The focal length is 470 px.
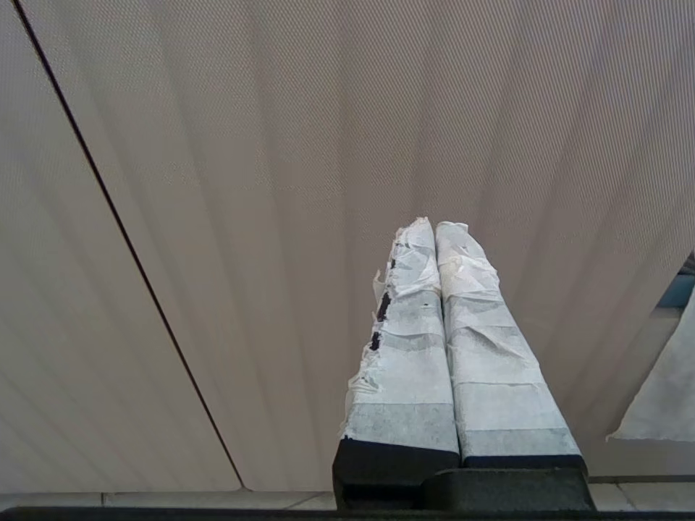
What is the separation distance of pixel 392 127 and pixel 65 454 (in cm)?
61.1

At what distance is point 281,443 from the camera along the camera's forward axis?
572 mm

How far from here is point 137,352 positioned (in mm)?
445

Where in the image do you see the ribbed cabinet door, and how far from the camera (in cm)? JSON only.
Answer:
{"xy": [257, 181], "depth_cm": 30.8}

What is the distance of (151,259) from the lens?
36.1 centimetres

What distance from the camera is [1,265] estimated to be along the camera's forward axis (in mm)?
378

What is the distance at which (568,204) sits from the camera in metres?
0.31

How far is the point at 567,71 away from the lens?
0.813 ft

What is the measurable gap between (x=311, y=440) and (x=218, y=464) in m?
0.15

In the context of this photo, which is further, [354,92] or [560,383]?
[560,383]

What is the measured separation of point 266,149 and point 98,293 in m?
0.20

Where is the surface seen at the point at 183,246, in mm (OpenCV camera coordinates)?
(-116, -10, 350)

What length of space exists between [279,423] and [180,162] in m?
0.34

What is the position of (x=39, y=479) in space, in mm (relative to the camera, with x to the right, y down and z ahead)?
(-424, 304, 690)

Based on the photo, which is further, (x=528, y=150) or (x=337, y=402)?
(x=337, y=402)

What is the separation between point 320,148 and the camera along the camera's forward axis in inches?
11.37

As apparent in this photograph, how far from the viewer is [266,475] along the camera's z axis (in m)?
0.64

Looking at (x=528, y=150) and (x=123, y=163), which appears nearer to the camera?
(x=528, y=150)
